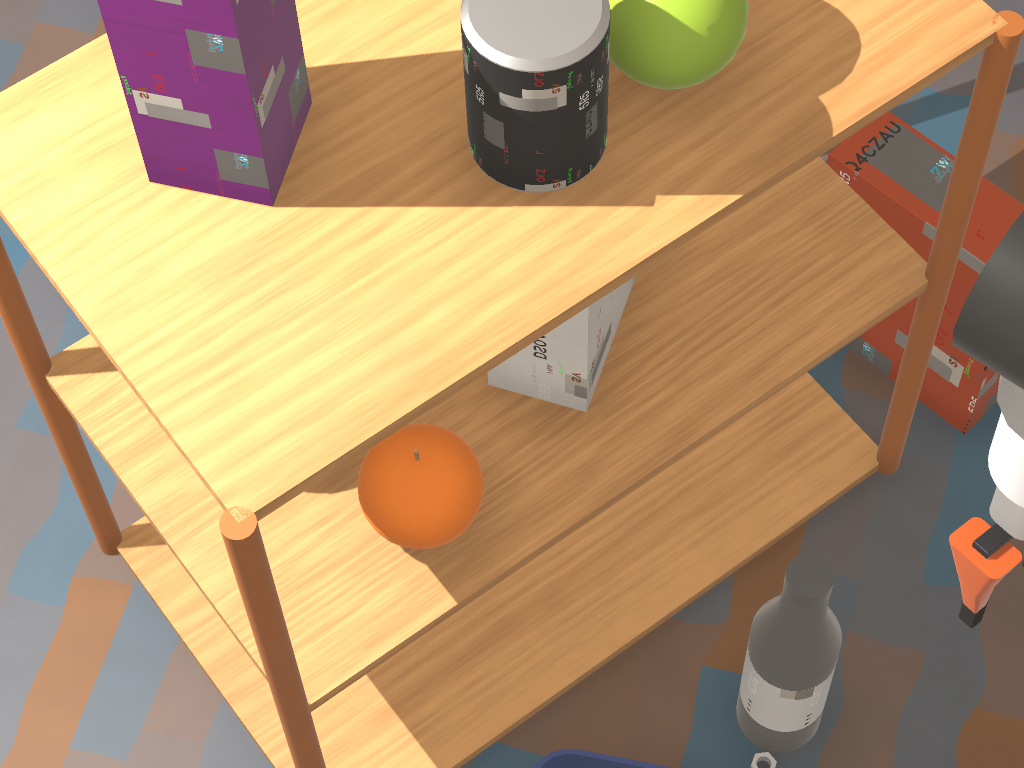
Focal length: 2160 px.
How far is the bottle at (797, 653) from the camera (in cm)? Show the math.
Real size ≈ 5.8 cm
Endpoints: (748, 643), (836, 661)
Size in the image = √((836 - 748)² + (661 - 643)²) = 90 px
Depth = focal length · real size / size in the image = 2160 · 5.8 / 90 = 139.2 cm
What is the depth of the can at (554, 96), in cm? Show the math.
Real size ≈ 7.2 cm
Endpoints: (465, 96), (607, 96)
Size in the image = 607 - 465 = 142 px
Depth = focal length · real size / size in the image = 2160 · 7.2 / 142 = 109.5 cm
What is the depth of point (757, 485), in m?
1.619
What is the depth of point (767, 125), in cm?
115.7
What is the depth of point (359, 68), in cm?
118.2
